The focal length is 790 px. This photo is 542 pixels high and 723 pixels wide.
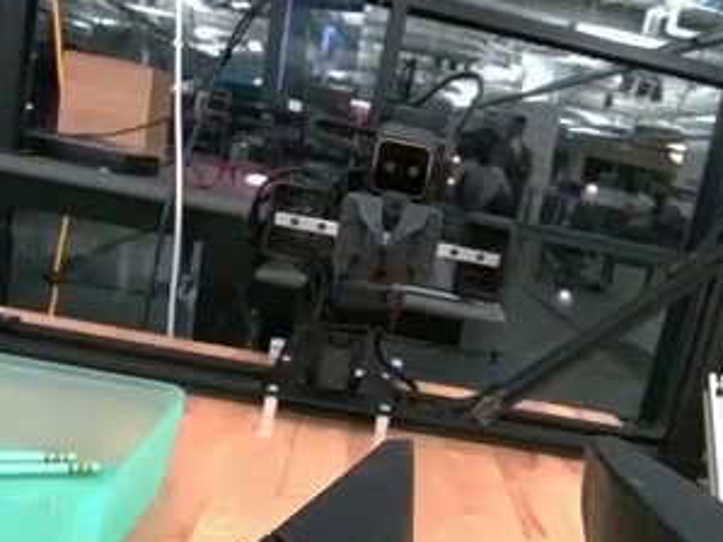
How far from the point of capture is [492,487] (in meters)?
0.66

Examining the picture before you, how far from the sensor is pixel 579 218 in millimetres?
2894

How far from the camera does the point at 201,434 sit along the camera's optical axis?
672mm

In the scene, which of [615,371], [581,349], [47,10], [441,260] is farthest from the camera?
[47,10]

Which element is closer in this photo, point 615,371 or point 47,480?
point 47,480

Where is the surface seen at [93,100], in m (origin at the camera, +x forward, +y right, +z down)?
(1.395, -0.448, -0.284)

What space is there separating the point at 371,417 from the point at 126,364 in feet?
0.80

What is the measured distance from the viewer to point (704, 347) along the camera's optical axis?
0.75 meters

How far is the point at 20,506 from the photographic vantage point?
402 millimetres

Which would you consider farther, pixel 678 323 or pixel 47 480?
pixel 678 323

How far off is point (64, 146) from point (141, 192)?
8.53 inches

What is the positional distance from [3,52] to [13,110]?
0.285 feet

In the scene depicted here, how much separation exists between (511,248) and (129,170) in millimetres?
777

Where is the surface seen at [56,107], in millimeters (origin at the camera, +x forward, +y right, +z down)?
(1406, -512, -273)

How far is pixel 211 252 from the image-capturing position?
3.771 ft

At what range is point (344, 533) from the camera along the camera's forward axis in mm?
73

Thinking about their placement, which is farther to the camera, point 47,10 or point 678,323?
point 47,10

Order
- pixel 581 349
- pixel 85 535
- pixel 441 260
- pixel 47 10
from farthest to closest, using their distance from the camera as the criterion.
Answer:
pixel 47 10
pixel 581 349
pixel 441 260
pixel 85 535

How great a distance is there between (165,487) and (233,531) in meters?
0.07

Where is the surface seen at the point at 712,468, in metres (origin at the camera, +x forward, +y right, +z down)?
(0.712, 0.338, 0.189)

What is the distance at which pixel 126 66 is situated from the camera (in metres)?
1.41

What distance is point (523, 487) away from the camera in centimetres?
67.1

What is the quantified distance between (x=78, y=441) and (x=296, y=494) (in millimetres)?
164
